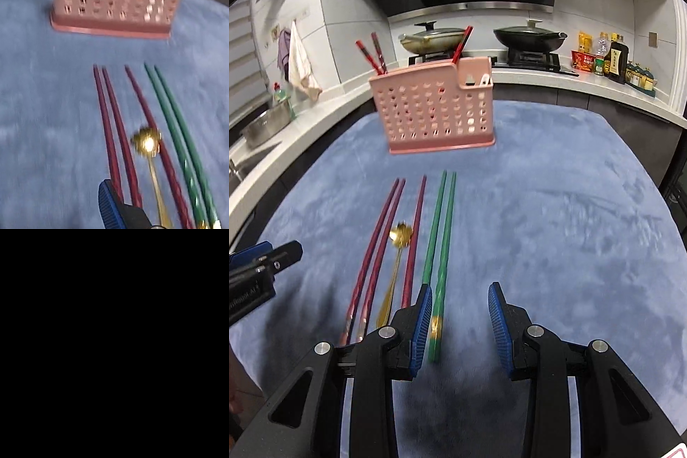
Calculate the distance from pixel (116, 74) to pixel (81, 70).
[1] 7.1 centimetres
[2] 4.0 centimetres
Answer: 2
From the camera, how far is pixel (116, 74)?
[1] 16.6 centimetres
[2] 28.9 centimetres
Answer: 2
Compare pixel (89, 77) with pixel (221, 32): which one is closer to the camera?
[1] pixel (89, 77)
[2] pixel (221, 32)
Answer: 1
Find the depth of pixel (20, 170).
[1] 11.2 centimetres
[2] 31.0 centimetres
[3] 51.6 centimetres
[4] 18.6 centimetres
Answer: 4
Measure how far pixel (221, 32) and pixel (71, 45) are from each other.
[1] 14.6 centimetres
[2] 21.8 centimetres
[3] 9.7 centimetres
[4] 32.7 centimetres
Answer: 4
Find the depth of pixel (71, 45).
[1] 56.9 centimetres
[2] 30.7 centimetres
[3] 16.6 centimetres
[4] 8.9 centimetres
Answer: 2
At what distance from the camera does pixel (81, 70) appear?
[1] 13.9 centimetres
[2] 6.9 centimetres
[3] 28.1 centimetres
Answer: 3
